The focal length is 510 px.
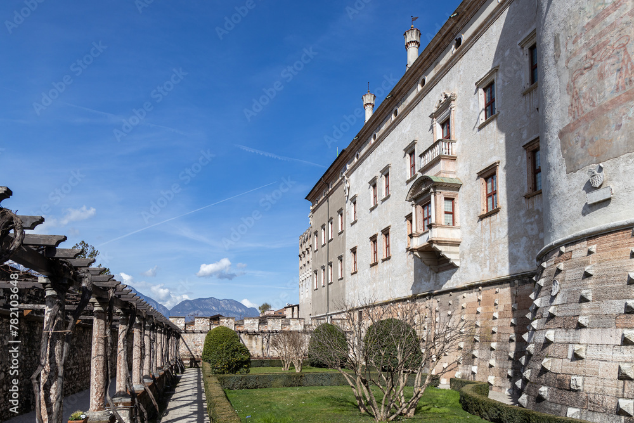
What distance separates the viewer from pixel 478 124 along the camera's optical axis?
18000mm

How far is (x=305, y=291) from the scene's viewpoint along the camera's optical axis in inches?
1853

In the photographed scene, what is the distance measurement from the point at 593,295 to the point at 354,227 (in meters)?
23.1

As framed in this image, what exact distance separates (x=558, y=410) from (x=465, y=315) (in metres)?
8.54

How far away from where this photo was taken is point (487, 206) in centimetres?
1734

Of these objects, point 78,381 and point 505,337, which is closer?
point 505,337

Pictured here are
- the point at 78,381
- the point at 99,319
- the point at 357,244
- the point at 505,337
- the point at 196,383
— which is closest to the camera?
the point at 99,319

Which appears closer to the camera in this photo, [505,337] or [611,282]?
[611,282]

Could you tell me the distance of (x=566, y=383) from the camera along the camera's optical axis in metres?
9.22

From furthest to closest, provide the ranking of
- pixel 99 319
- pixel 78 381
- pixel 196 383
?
1. pixel 196 383
2. pixel 78 381
3. pixel 99 319

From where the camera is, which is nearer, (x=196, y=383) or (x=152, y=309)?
(x=152, y=309)

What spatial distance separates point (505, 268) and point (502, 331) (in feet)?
6.61

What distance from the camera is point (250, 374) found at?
847 inches

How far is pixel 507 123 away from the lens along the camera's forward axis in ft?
53.4

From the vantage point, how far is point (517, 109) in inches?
620

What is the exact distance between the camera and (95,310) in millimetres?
8969

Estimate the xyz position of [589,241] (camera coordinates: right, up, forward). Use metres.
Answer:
(5.52, -0.60, 10.22)

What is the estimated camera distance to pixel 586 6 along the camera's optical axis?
432 inches

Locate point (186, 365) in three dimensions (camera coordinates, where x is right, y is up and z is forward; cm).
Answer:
(-965, -1136, 3725)

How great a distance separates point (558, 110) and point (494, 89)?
239 inches

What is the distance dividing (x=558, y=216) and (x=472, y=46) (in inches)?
380

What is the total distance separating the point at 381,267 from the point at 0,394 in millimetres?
19145

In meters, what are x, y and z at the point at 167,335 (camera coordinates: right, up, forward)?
(-7.39, -6.13, 24.91)
